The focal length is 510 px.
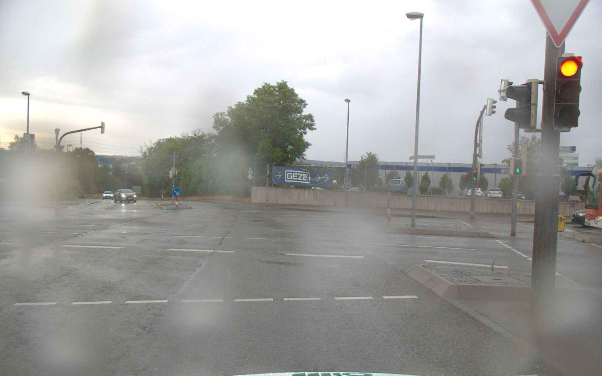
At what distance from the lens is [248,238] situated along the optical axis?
49.2 ft

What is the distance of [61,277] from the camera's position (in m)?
8.52

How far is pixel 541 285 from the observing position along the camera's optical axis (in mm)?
6368

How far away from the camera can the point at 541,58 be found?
6.32m

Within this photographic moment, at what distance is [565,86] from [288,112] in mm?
43408

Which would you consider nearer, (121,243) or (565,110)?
(565,110)

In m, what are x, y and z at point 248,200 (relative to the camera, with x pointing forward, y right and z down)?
(47.69, -5.43, 1.38)

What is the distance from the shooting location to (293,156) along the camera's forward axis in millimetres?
49220

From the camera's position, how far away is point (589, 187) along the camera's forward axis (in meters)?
22.5

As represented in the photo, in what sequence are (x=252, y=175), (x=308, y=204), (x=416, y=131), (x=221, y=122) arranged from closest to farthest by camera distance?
(x=416, y=131) → (x=308, y=204) → (x=252, y=175) → (x=221, y=122)

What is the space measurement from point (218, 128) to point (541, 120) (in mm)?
62984

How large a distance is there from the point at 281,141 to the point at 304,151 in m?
3.15

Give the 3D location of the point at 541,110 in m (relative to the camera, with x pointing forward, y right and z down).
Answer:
(6.32, 2.95, -0.89)

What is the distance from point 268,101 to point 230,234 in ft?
104

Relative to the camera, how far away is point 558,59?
6.26 m

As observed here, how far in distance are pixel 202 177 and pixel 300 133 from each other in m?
32.2

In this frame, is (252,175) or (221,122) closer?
(252,175)

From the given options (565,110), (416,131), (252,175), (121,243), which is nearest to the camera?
(565,110)

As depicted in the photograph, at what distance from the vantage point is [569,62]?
607 cm

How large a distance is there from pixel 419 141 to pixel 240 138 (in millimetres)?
33327

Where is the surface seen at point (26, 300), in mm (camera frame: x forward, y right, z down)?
(6823, -3771, 1480)

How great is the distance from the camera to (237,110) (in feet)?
174
